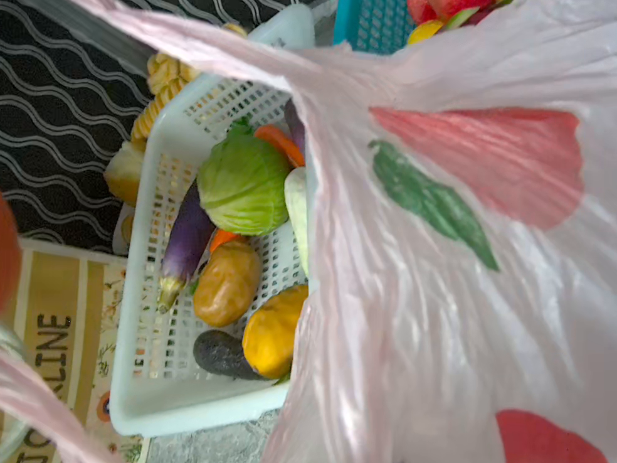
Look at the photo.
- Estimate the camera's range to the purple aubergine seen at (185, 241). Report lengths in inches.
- ~19.4 in.
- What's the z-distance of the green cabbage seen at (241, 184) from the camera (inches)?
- ~17.2 in.
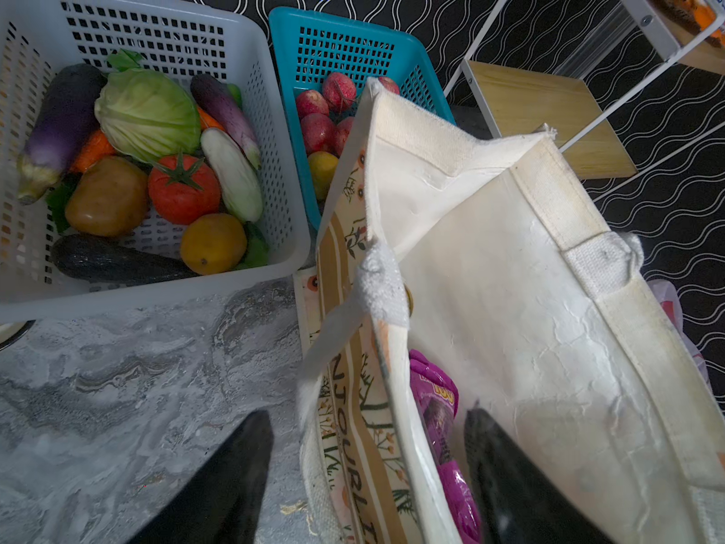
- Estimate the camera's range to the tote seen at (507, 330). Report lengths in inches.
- ~11.8 in.
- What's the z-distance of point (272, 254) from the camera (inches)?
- ~14.5 in.
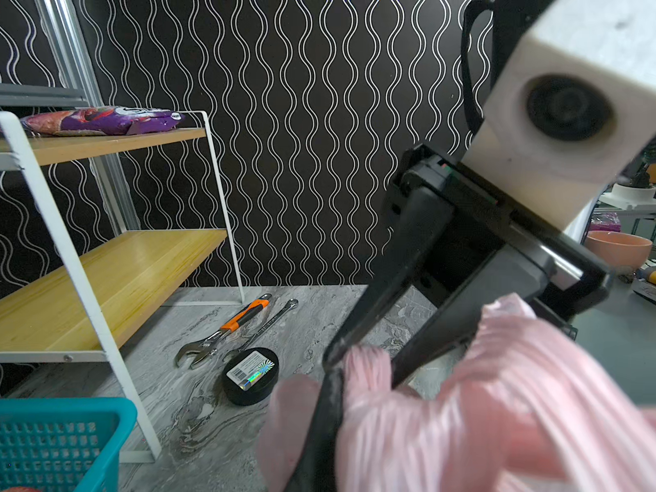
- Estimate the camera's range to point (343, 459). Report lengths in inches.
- ~2.6 in.
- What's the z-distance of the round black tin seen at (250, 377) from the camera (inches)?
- ~16.6 in.
